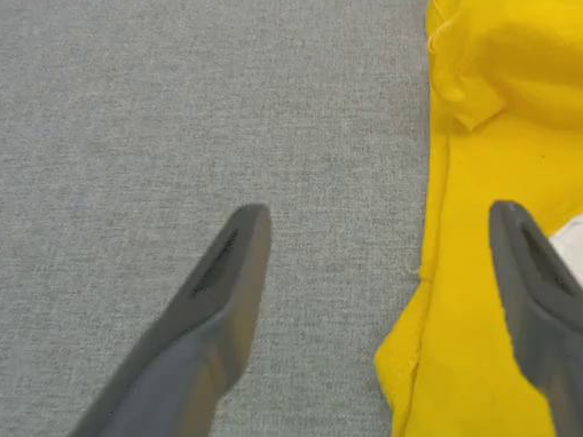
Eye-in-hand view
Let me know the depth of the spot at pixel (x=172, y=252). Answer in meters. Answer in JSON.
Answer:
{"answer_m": 0.201}
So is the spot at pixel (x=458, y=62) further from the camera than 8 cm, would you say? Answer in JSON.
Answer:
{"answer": true}
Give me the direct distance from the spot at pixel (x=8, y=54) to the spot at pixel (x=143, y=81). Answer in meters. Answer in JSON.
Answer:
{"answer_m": 0.079}
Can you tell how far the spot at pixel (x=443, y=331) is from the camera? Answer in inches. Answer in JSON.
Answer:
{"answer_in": 6.4}
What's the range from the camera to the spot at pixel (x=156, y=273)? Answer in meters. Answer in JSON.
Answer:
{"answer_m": 0.198}
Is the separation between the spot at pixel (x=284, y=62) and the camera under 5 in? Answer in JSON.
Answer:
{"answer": false}
